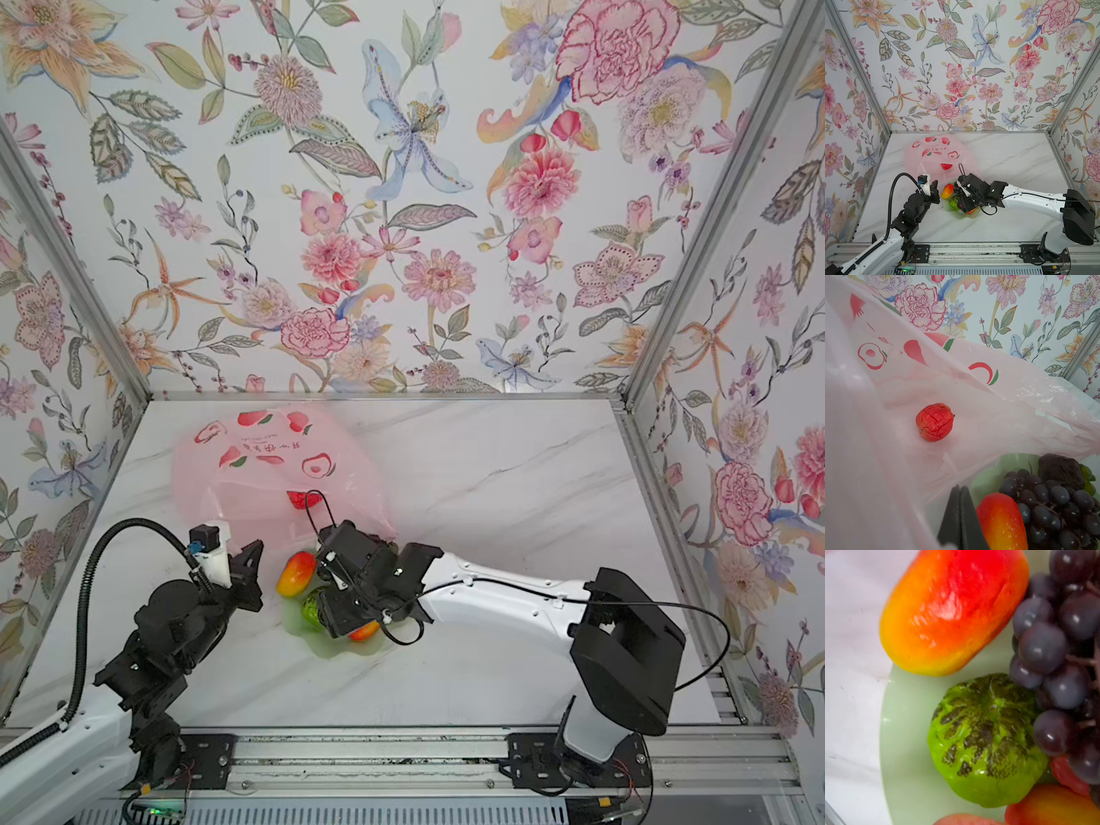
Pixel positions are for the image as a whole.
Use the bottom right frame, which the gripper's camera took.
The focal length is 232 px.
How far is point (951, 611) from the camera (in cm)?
9.5
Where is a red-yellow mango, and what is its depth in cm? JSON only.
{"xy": [955, 597], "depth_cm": 9.2}
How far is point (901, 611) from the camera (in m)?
0.103
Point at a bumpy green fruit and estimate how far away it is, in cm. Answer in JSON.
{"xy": [984, 740], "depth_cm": 11.4}
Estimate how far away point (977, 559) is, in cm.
8.8
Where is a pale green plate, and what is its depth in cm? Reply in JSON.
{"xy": [906, 722], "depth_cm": 14.6}
